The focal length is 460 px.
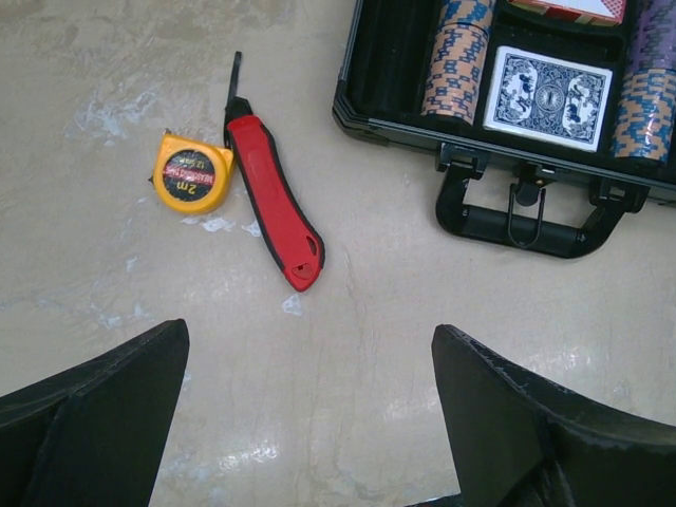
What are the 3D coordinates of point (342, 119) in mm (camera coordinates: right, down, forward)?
(3, -99, 339)

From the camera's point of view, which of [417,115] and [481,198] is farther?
[481,198]

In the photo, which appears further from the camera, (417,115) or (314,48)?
(314,48)

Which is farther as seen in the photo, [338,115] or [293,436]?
[293,436]

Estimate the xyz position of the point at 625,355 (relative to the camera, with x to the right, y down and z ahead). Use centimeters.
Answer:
(24.0, 8.5, 37.9)

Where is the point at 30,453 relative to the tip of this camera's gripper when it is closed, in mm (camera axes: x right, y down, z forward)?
(-38, 6, -79)

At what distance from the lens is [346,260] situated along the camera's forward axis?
1.215 ft

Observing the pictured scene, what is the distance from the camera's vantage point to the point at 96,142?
36.3 centimetres

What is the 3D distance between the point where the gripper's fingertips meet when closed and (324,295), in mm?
221

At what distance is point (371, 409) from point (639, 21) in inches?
14.52

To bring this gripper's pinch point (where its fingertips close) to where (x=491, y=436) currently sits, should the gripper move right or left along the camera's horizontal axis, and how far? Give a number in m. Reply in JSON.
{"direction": "right", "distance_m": 0.041}

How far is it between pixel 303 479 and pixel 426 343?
5.82 inches

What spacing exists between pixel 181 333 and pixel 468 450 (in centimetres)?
9.0

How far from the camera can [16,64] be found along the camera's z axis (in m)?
0.362

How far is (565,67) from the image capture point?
0.355 metres

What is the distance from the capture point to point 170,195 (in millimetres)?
345

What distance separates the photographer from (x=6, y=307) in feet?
1.176

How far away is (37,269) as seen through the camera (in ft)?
1.181

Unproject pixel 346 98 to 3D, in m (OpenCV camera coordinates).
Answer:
(0.006, -0.112, 0.331)

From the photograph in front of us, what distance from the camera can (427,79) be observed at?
34.6 centimetres

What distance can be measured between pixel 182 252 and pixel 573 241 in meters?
0.310

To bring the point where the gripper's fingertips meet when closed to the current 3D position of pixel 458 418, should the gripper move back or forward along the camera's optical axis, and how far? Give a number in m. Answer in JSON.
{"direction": "back", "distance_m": 0.030}

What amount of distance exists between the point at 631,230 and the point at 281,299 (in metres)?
0.296

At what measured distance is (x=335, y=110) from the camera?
33.7 cm

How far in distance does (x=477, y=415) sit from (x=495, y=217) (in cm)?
27.4
